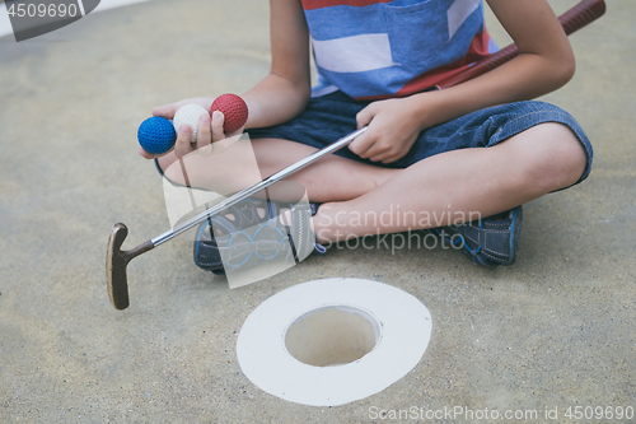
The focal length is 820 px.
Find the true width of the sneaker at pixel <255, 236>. 7.9cm.
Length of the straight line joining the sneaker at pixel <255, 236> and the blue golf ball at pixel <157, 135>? 18.4cm.
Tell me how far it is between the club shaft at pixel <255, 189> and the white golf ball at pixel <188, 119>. 12.1cm.
